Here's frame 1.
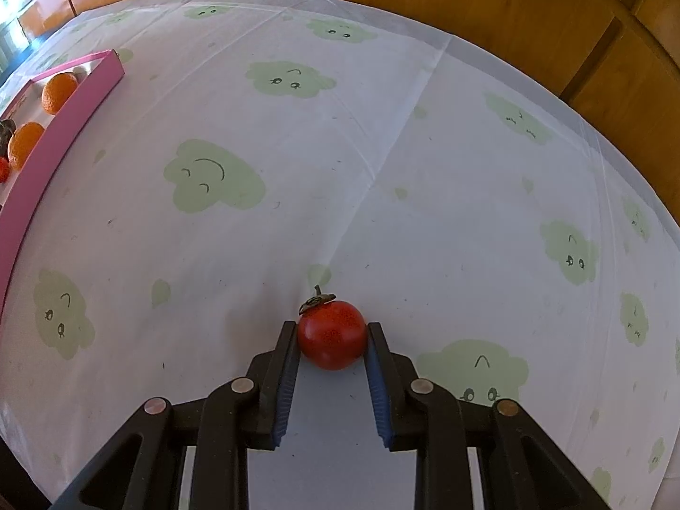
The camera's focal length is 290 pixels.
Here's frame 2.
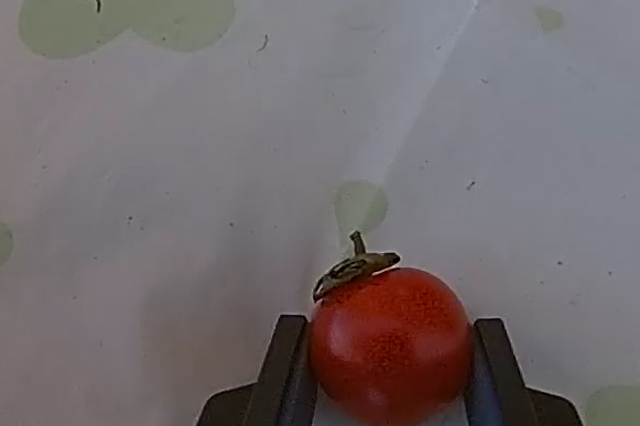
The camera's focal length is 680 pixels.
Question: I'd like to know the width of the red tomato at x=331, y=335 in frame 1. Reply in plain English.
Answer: Around 29 mm, I'd say.

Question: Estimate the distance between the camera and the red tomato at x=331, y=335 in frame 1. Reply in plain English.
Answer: 104 mm or so.

